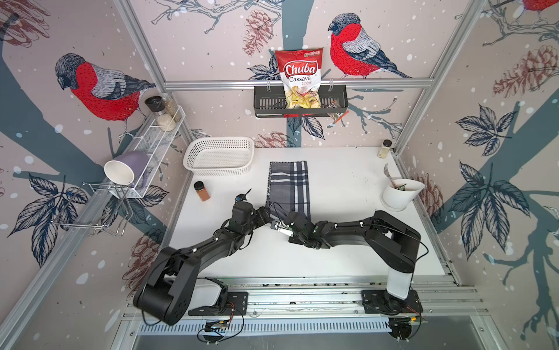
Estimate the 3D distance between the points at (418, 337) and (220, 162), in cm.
110.3
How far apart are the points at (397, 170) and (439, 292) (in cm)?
58.6
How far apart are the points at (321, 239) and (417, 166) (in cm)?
77.5
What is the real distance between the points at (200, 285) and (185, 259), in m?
0.133
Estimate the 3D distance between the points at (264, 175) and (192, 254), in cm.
65.9
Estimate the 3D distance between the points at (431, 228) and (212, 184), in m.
1.078
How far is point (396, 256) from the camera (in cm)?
47.2
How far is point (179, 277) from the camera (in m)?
0.434
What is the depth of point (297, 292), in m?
0.781
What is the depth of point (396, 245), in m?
0.482
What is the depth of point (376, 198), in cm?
103.2
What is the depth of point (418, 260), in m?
0.519
